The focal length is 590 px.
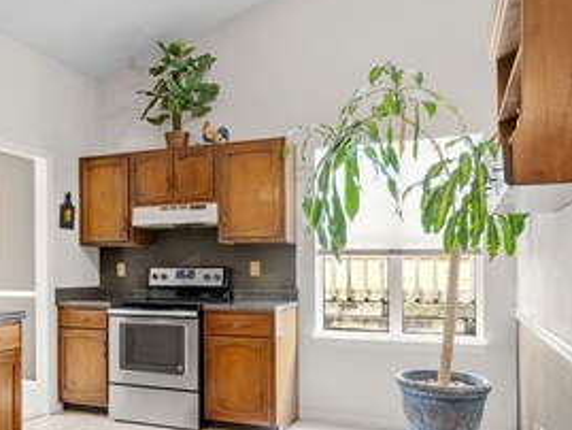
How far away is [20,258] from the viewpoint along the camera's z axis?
5.00 meters

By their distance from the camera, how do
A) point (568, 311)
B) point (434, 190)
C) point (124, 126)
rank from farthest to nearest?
point (124, 126) → point (434, 190) → point (568, 311)

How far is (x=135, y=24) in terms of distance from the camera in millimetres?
4497

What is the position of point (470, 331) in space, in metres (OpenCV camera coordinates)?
(1.26, 0.84, 4.32)

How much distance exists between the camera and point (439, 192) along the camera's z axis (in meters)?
3.40

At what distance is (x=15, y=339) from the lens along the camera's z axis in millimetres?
3202

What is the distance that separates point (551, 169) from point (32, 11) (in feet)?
11.4

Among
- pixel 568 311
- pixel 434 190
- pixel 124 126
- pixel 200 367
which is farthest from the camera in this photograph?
pixel 124 126

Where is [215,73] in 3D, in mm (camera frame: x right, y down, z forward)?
(-609, -1139, 4916)

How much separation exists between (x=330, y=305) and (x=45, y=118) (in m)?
2.62

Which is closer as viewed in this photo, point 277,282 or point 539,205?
point 539,205

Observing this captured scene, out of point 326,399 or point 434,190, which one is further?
point 326,399

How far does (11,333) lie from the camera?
10.4 ft

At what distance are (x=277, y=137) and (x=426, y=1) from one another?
138 centimetres

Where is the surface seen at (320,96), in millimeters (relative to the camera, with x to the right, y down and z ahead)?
(220, -877, 4679)

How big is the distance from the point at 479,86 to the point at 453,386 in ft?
6.68

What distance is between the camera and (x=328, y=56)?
4703 mm

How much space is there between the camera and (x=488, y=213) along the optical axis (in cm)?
336

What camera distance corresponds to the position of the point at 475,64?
14.3 feet

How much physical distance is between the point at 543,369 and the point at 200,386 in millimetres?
2211

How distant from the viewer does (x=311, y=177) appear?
457 cm

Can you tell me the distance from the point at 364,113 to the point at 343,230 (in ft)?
4.27

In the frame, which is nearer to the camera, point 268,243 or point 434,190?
point 434,190
